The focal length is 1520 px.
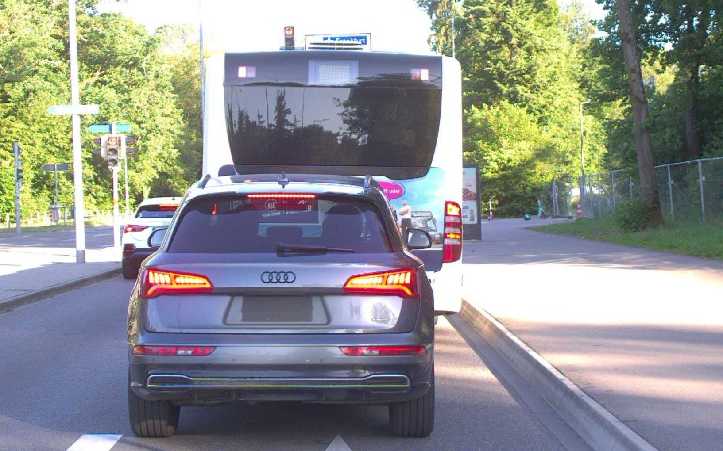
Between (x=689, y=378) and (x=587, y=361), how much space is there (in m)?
1.47

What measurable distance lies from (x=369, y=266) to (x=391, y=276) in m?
0.17

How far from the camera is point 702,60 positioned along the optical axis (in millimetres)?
48315

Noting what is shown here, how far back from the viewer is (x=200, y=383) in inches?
340

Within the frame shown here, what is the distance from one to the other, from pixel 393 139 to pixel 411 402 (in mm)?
5920

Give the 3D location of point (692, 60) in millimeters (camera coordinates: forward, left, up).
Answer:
(48143, -10498, 5199)

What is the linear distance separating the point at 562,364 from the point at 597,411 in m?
2.31

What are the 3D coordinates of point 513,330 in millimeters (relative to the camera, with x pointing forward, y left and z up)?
(15199, -1522, -1042)

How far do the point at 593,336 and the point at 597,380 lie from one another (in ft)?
10.4

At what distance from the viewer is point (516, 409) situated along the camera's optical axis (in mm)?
10768

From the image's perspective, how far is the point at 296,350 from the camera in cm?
863

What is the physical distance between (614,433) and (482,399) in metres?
2.38

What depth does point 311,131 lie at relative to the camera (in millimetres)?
14458

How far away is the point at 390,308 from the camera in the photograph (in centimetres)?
879

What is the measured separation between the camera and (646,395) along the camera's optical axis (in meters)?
10.1

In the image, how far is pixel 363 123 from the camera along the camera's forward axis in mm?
14439

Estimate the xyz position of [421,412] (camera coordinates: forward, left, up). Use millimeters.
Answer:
(8919, -351, -1093)

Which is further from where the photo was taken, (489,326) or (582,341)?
(489,326)

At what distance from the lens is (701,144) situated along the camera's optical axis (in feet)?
179

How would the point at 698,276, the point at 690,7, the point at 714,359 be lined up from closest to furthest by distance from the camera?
1. the point at 714,359
2. the point at 698,276
3. the point at 690,7

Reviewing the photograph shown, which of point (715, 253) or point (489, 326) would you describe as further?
point (715, 253)

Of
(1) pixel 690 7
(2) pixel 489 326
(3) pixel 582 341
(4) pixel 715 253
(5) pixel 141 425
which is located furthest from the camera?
(1) pixel 690 7

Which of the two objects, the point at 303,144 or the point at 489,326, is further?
the point at 489,326
